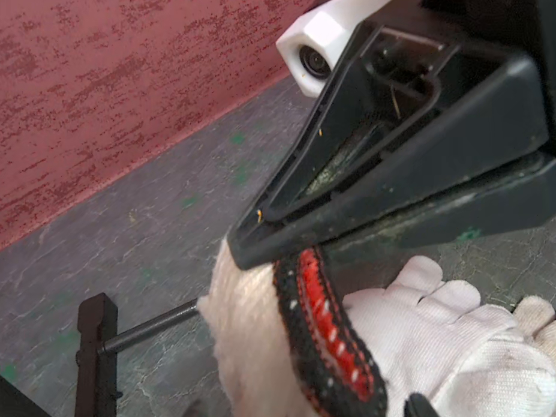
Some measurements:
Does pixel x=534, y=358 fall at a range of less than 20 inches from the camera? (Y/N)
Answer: Y
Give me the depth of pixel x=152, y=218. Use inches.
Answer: 21 inches
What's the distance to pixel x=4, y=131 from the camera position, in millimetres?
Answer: 549 millimetres
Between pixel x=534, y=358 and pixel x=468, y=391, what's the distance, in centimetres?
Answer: 5 centimetres
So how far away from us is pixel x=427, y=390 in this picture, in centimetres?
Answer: 25 centimetres
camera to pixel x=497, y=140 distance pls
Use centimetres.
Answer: 8 centimetres
